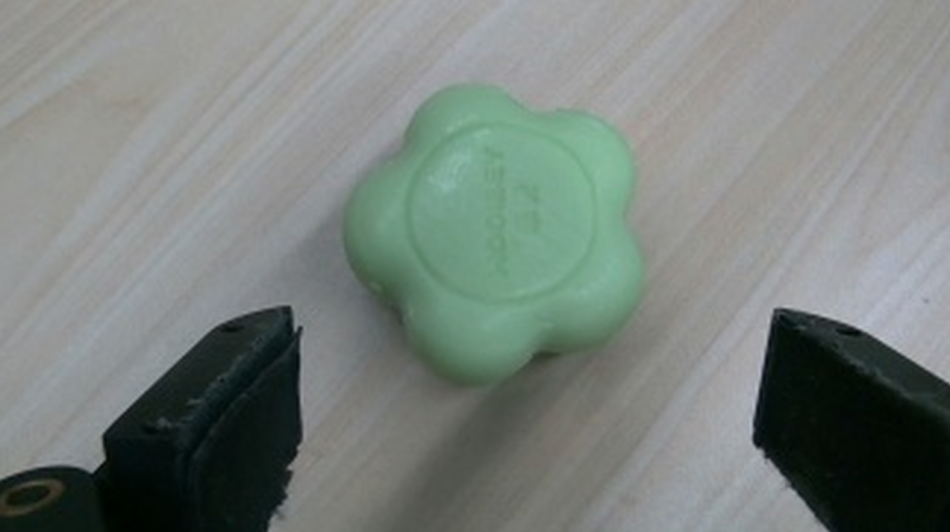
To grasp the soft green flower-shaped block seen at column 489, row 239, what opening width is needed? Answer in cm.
6.0 centimetres or so.

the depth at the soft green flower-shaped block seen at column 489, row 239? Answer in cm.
The camera is 12.6 centimetres from the soft green flower-shaped block seen at column 489, row 239.

